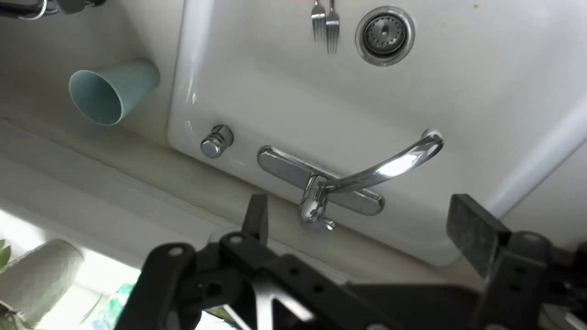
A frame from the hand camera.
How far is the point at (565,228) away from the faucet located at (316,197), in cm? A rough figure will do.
about 43 cm
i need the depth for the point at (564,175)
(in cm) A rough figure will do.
about 53 cm
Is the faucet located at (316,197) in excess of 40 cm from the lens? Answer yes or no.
yes
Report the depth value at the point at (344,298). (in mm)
about 80 mm
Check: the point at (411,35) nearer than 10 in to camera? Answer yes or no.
no
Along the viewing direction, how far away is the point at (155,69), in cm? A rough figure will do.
about 58 cm
